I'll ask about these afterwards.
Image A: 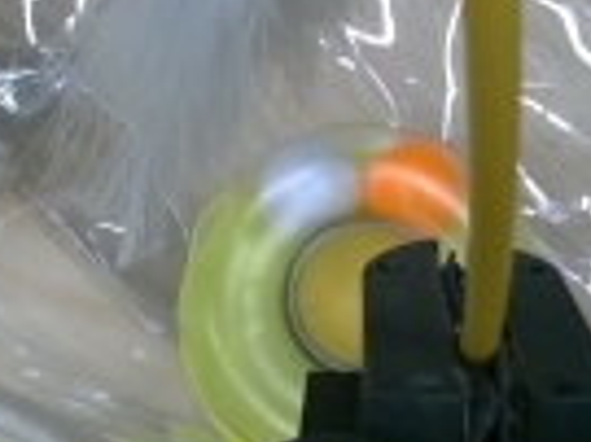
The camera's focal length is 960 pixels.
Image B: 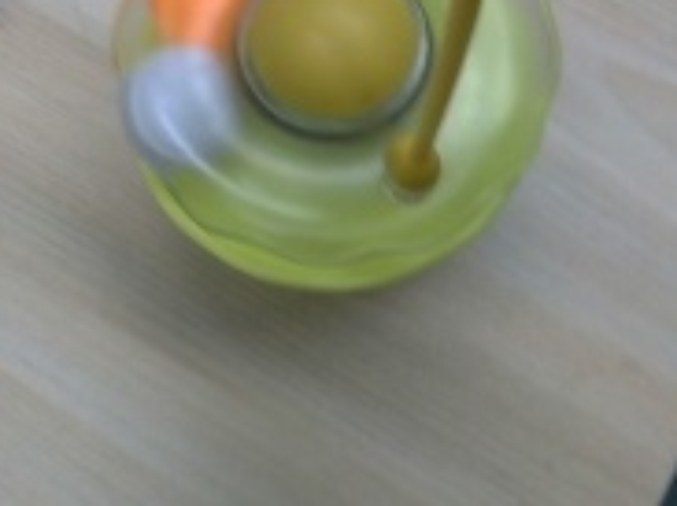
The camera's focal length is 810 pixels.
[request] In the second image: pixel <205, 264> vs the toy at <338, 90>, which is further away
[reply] Pixel <205, 264>
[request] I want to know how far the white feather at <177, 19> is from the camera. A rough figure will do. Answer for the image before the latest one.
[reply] 12 inches
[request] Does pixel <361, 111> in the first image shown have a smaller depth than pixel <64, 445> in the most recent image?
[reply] No
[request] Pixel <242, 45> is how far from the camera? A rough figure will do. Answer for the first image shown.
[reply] 12 inches
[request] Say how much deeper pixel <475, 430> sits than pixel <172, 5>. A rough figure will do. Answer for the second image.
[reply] 2 inches
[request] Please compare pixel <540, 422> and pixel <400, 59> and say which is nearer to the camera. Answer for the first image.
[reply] Pixel <540, 422>
